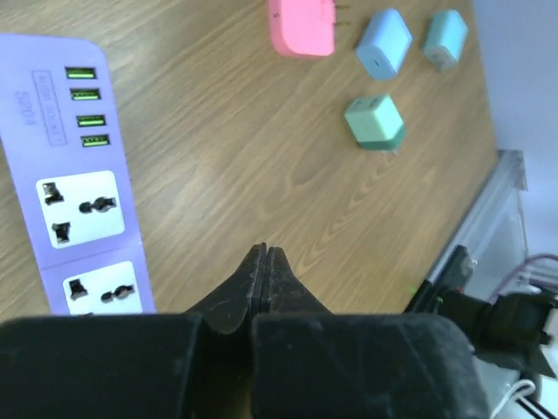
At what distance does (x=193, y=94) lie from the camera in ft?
0.738

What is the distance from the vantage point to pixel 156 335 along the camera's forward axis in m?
0.033

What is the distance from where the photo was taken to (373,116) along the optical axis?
290mm

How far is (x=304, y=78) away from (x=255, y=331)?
27.3 centimetres

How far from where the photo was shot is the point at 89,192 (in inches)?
6.61

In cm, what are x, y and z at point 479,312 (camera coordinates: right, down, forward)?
(24.7, 12.3, 42.3)

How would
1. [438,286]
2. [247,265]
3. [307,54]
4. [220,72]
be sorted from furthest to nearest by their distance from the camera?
[438,286], [307,54], [220,72], [247,265]

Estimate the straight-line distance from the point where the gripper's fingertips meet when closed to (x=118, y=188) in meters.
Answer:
0.089

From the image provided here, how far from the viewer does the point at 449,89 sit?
432 millimetres

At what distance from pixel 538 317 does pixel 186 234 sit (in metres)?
0.386

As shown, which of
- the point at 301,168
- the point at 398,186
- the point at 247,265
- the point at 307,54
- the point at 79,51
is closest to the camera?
the point at 247,265

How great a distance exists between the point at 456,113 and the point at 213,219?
377mm

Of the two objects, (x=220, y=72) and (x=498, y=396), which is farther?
(x=498, y=396)

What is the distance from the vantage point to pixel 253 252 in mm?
132

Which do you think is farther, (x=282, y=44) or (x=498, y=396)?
(x=498, y=396)

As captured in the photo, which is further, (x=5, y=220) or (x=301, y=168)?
(x=301, y=168)

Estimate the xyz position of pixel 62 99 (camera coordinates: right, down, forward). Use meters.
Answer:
(-0.101, -0.053, 0.155)

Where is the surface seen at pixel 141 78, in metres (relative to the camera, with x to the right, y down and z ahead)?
(-0.084, -0.081, 0.203)

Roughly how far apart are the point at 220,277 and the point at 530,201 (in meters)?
0.651

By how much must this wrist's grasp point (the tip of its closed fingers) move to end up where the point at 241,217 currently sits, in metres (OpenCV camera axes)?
(-0.025, -0.014, 0.115)

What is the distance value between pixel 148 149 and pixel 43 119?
0.065 metres

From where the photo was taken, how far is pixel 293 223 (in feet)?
0.980

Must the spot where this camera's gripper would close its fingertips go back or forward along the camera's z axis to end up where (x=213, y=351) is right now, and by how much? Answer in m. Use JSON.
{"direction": "back", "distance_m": 0.104}

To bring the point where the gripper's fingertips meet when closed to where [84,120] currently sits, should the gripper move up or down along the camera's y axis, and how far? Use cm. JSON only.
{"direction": "up", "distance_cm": 6.2}

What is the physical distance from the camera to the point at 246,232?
0.269m

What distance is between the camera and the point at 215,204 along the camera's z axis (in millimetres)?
248

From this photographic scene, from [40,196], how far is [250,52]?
0.550 feet
